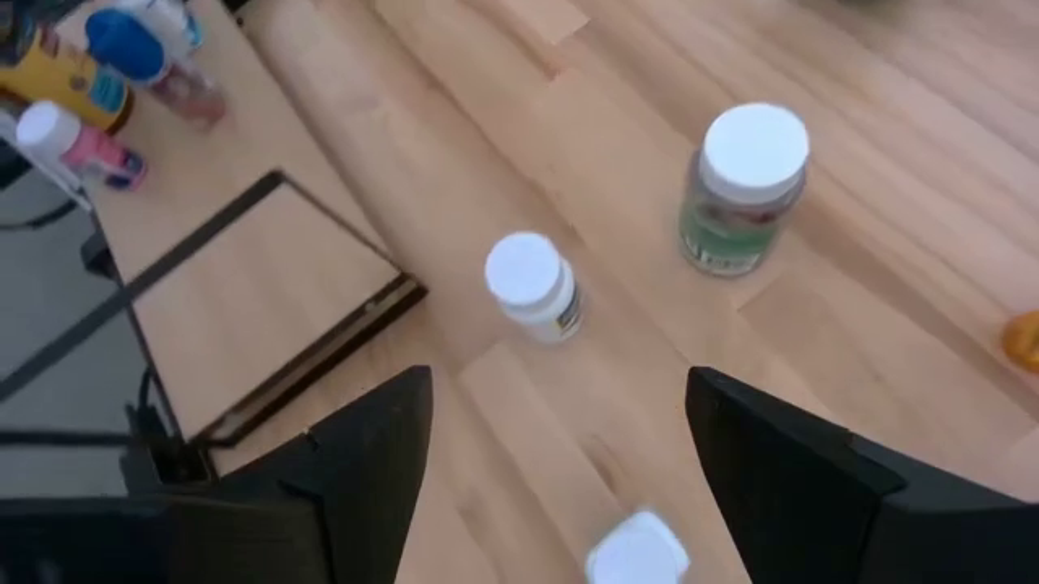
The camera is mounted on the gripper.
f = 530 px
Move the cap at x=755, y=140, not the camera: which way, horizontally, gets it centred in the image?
left
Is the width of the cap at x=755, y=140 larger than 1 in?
Yep.
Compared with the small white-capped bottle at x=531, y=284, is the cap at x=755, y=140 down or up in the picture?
up
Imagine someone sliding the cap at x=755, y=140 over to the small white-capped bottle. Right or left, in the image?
left
